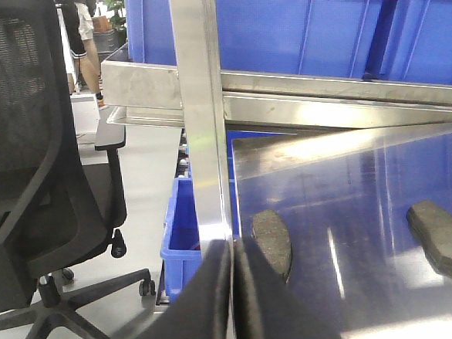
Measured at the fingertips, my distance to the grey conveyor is 358 millimeters.
